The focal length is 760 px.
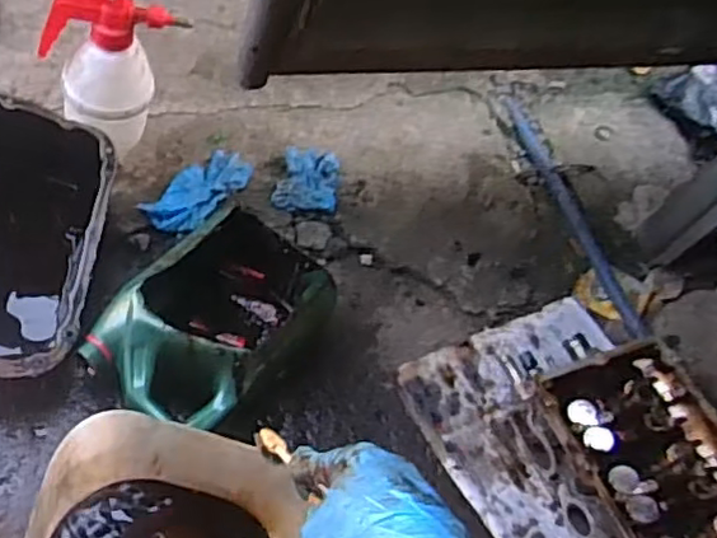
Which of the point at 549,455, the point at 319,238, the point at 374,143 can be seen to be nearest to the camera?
the point at 549,455

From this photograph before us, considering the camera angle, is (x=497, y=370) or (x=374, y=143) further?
(x=374, y=143)

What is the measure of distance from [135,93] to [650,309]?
764 millimetres

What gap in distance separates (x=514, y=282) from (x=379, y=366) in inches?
9.72

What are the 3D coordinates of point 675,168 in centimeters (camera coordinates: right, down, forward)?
(48.3, -15.2, 135.6)

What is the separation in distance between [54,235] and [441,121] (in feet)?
2.057

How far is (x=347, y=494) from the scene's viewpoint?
1.281 feet

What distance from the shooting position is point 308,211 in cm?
109.3

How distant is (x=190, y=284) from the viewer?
97.3cm

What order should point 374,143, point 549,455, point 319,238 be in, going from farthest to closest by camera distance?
1. point 374,143
2. point 319,238
3. point 549,455

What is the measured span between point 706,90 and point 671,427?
0.723 metres

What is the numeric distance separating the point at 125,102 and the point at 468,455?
599mm

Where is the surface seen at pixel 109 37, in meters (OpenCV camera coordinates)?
(-0.290, -0.266, 0.859)

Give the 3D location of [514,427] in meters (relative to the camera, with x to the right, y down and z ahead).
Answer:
(0.182, 0.200, 0.986)

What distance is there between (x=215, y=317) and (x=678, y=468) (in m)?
0.538

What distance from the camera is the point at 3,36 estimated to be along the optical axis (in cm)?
105.7

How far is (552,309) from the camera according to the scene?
3.676 ft

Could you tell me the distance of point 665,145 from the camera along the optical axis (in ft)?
4.558

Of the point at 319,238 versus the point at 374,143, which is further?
the point at 374,143

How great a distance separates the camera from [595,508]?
87.8 centimetres

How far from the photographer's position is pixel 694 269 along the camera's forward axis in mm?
1167

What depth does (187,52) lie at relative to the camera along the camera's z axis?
1.162 metres
